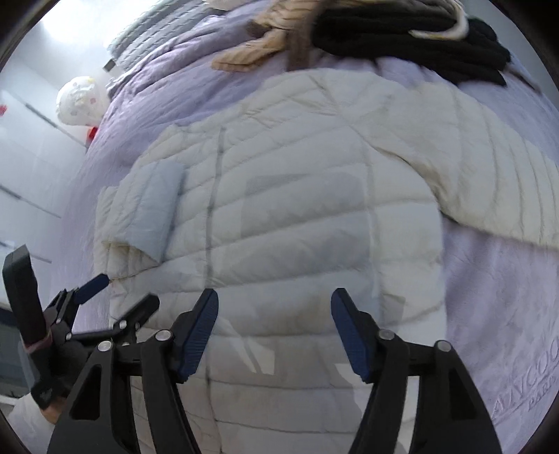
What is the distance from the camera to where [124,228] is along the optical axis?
204 millimetres

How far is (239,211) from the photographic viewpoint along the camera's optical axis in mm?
200

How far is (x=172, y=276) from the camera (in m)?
0.212

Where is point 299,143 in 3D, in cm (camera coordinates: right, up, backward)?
(2.5, 9.4, -19.6)

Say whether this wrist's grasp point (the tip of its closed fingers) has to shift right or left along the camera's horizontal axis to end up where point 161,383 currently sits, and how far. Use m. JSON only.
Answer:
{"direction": "left", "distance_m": 0.036}

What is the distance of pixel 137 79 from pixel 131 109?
0.295 metres

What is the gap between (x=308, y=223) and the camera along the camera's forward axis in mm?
165

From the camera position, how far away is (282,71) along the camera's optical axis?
313mm

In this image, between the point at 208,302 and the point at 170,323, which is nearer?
the point at 208,302

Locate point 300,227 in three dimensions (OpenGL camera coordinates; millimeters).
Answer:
(20, 8, -167)

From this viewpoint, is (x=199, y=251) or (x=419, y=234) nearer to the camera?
(x=419, y=234)

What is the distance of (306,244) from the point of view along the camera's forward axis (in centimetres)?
16.1

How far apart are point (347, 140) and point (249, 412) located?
0.252 metres

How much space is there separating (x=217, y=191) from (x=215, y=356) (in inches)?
6.62

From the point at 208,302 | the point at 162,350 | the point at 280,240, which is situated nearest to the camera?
the point at 162,350

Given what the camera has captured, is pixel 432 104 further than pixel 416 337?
Yes

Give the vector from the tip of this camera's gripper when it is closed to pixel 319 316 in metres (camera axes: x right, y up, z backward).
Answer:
(0.030, -0.019, -0.012)

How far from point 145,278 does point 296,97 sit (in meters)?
0.295

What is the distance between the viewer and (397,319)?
120 millimetres

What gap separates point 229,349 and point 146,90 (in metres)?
1.079

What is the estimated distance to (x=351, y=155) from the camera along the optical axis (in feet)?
0.543

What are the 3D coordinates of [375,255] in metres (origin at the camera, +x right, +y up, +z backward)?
(0.070, -0.012, -0.137)

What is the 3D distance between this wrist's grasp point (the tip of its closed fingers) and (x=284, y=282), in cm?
3.1

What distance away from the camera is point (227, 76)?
0.378m

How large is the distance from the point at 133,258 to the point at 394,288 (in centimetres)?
30.6

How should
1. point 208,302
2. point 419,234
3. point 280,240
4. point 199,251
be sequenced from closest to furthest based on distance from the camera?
point 208,302, point 419,234, point 280,240, point 199,251

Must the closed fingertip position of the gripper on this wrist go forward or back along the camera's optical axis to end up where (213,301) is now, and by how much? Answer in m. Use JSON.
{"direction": "back", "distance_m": 0.023}
